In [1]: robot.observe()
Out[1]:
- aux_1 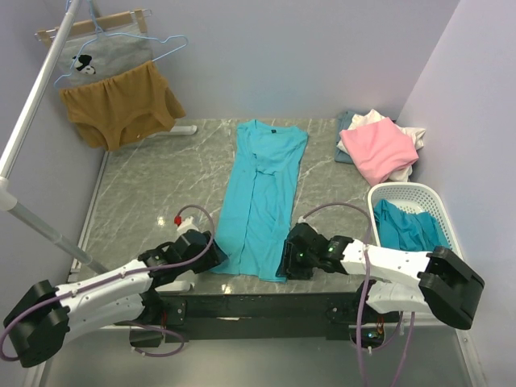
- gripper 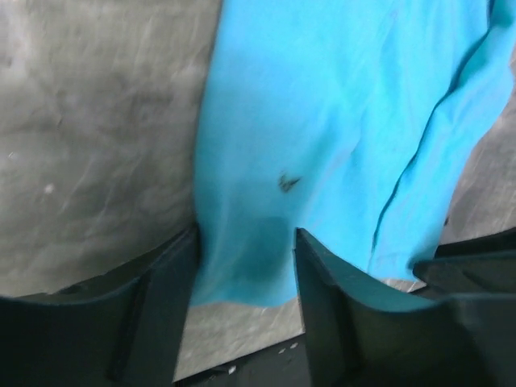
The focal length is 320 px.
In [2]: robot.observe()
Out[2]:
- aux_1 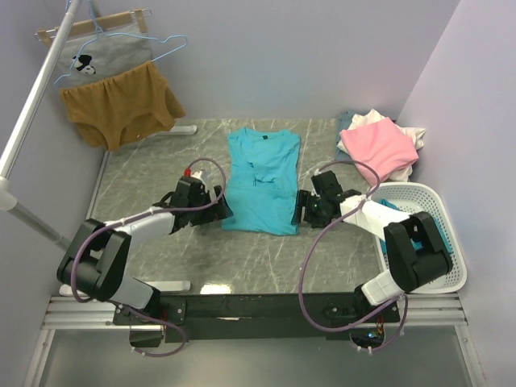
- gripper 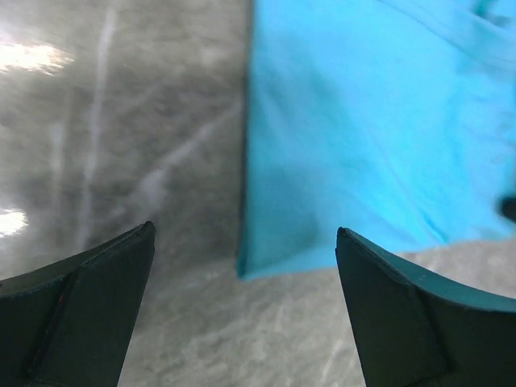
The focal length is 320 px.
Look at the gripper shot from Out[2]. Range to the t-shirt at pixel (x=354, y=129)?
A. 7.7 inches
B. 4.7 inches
A

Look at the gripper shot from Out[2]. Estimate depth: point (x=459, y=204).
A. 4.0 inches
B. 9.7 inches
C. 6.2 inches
B

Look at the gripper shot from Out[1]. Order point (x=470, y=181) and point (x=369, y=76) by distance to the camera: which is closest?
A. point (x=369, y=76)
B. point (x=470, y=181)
A

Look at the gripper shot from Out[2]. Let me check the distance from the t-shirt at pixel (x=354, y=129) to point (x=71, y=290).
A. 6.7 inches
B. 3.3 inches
A

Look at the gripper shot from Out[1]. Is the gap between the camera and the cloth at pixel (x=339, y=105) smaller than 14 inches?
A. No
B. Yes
B

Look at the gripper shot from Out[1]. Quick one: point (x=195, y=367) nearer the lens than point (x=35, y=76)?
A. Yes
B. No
B

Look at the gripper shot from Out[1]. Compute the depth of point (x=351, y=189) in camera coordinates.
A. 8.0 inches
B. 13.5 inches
A

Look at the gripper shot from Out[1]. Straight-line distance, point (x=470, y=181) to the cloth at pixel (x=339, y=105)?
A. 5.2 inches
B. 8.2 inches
B

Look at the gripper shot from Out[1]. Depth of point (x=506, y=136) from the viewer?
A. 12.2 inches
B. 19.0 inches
A

